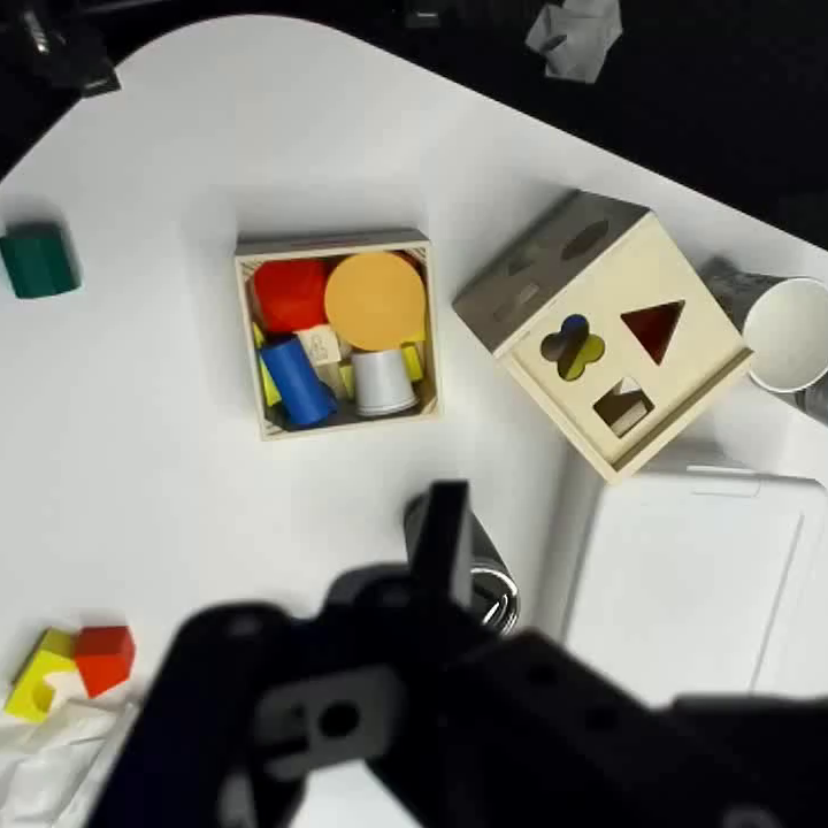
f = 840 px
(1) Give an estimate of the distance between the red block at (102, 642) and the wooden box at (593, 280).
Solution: 0.468m.
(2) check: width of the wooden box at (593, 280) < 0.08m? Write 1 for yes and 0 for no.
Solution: 0
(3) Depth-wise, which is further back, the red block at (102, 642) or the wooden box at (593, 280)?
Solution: The red block.
